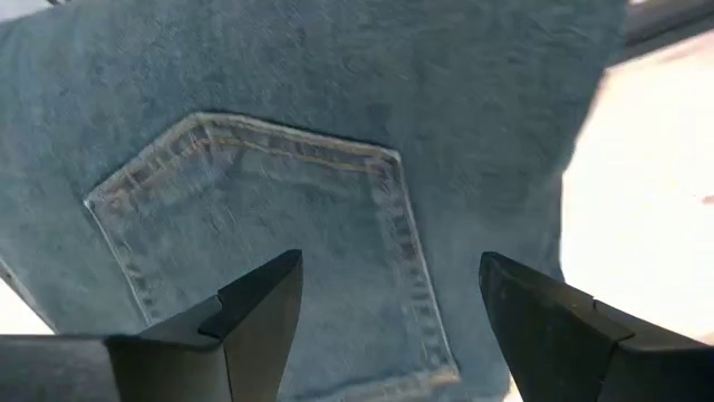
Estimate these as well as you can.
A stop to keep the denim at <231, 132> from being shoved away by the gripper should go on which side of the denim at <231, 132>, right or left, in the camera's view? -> left
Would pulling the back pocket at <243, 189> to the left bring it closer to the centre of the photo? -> no
